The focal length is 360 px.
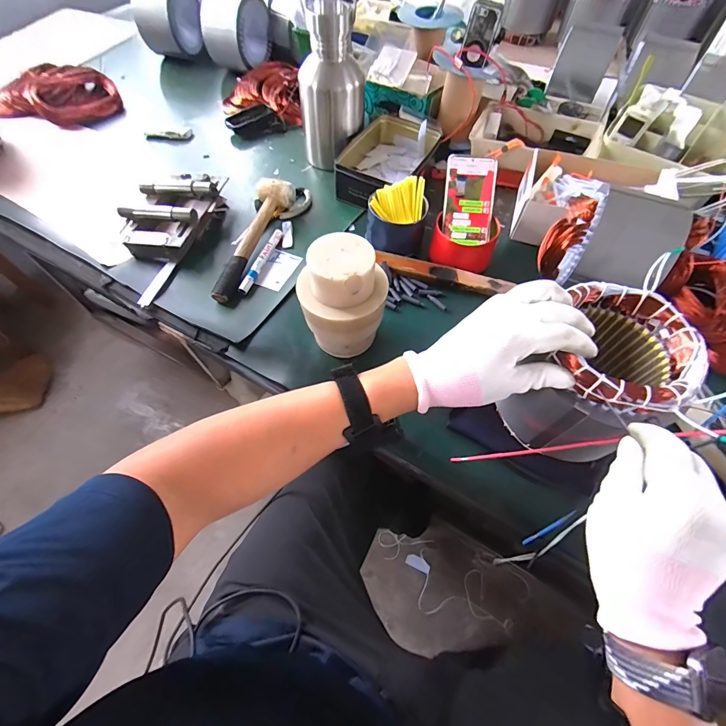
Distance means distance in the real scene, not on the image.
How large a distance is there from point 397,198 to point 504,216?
238mm

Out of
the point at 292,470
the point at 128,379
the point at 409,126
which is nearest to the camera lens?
the point at 292,470

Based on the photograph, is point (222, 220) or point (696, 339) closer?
point (696, 339)

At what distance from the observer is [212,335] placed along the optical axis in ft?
1.74

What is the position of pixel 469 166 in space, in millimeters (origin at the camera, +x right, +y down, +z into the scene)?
(172, -317, 577)

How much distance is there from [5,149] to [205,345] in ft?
2.40

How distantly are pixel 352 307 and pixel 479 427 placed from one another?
21.8 cm

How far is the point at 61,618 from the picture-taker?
18.9 cm

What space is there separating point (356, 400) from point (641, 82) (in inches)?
35.86

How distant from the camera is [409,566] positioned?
104.1 centimetres

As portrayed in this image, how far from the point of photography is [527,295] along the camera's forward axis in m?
0.33

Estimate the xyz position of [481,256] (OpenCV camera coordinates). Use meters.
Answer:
(0.196, -0.175, 0.591)

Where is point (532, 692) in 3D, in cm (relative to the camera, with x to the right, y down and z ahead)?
(28.0, 54.3, 59.1)

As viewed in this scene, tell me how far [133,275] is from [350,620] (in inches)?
25.26

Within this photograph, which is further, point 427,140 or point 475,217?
point 427,140

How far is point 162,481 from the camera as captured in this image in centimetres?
26.9

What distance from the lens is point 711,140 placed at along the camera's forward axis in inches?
26.64

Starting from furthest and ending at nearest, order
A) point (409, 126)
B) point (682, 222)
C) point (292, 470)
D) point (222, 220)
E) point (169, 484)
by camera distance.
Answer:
point (409, 126)
point (222, 220)
point (682, 222)
point (292, 470)
point (169, 484)

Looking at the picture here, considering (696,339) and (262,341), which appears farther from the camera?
(262,341)

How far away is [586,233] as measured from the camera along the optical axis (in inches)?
18.89

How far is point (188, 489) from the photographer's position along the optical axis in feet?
0.91

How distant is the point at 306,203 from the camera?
68.7cm

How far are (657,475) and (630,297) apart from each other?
197 millimetres
